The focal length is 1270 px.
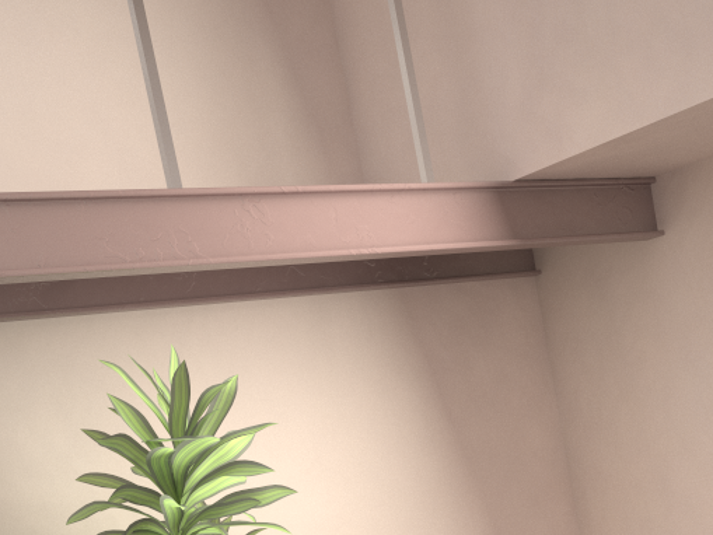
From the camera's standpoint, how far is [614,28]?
3972 mm

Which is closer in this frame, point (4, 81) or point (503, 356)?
point (4, 81)

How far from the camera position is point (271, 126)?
491 centimetres

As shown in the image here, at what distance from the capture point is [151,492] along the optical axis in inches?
139

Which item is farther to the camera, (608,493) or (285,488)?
(608,493)

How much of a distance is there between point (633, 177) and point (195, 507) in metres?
1.99

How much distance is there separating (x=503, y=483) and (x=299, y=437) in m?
0.93

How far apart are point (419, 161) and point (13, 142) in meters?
1.27

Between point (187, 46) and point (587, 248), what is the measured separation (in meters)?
1.61

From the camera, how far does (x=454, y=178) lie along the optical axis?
15.2 ft

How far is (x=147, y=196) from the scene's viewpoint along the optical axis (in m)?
3.66

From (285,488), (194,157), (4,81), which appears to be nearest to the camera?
(285,488)

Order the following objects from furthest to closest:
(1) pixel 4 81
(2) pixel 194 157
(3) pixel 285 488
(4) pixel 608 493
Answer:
(4) pixel 608 493 > (2) pixel 194 157 > (1) pixel 4 81 > (3) pixel 285 488

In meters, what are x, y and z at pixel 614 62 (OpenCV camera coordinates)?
(0.77, -0.59, 3.98)

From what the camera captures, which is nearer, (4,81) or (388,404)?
(4,81)

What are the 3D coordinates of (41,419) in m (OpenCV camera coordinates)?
(-0.97, 0.48, 4.10)

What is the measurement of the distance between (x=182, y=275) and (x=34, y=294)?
0.50 meters

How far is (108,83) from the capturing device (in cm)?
461

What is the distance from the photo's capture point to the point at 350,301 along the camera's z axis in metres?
4.81

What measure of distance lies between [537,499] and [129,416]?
2103mm

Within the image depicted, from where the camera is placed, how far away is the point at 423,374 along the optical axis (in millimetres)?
4923

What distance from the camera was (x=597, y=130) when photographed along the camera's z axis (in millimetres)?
4046

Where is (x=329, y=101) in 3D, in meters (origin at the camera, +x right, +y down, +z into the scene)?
(-0.08, -0.59, 5.08)
